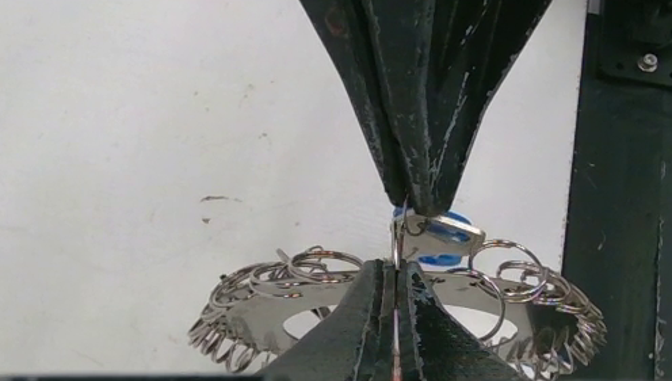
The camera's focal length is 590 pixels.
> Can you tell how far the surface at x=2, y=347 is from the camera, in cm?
about 38.0 cm
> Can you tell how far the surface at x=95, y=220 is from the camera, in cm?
about 40.8 cm
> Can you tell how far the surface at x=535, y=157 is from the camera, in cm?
about 40.0 cm
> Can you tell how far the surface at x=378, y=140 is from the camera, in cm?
about 13.3 cm
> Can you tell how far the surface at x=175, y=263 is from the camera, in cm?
about 39.2 cm
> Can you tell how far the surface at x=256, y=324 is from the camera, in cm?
about 21.2 cm
